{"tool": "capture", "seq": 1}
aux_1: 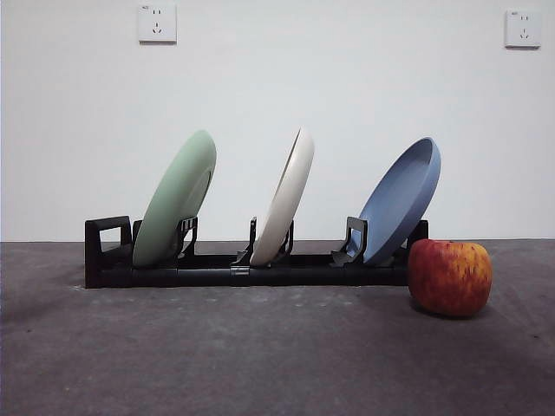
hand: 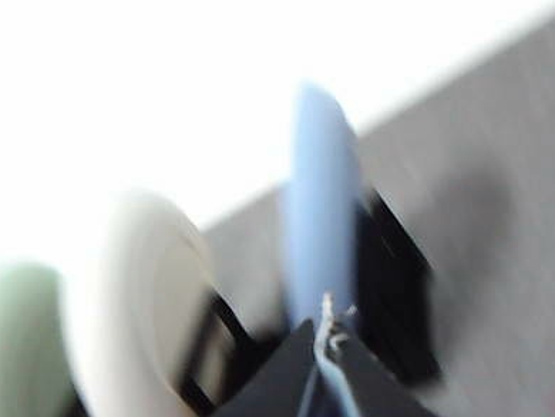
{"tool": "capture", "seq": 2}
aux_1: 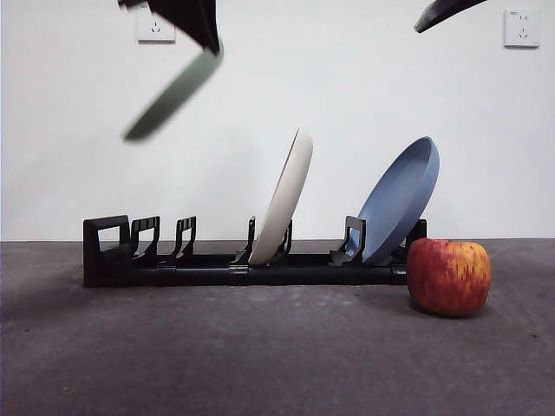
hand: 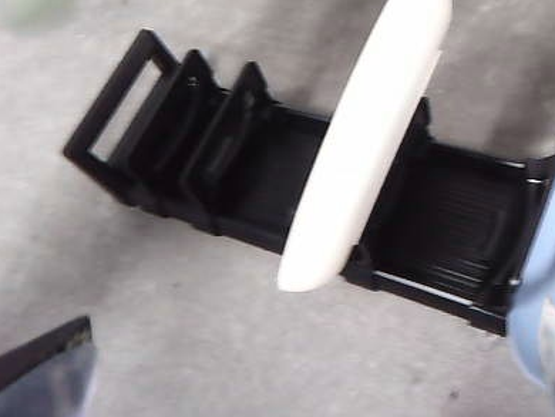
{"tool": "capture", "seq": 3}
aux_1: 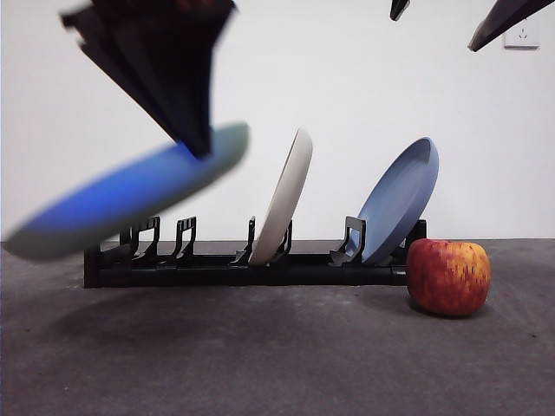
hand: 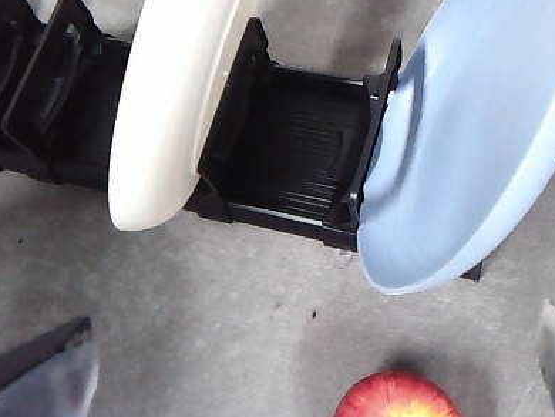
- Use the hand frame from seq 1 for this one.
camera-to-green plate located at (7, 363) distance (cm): 49.3
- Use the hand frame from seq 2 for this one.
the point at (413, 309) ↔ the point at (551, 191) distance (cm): 11.5
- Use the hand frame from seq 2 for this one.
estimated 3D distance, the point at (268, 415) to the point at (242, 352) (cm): 4.7
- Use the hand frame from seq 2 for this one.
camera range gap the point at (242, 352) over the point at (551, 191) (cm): 6.5
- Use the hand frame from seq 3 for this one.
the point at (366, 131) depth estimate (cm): 40.9
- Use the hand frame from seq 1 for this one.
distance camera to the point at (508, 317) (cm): 39.7
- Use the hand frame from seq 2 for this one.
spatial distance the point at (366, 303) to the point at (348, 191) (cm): 16.4
